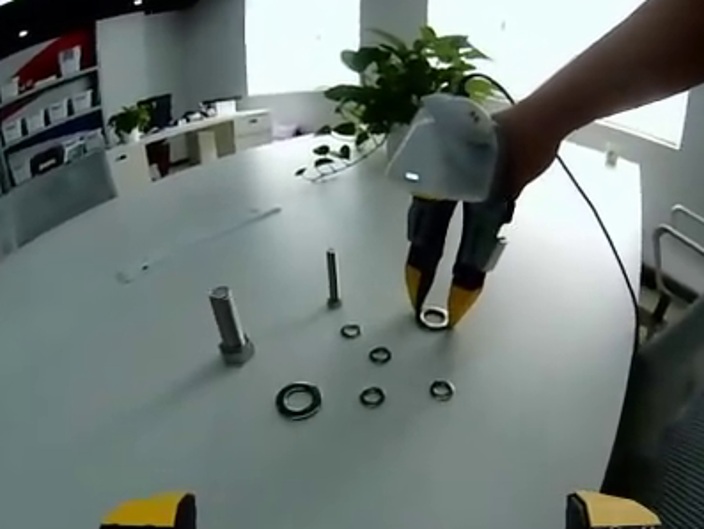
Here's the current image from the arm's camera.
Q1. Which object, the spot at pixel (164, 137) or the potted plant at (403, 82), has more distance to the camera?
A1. The spot at pixel (164, 137) is more distant.

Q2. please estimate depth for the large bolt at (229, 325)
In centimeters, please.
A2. Its depth is about 29.7 cm.

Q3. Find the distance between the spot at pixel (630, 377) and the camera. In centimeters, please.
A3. 28.5 cm or so.

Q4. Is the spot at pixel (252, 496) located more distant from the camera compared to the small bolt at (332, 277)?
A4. nope

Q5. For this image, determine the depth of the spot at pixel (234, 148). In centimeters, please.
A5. Approximately 299.1 cm.

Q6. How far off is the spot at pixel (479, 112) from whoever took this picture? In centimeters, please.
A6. It's about 21.7 cm away.

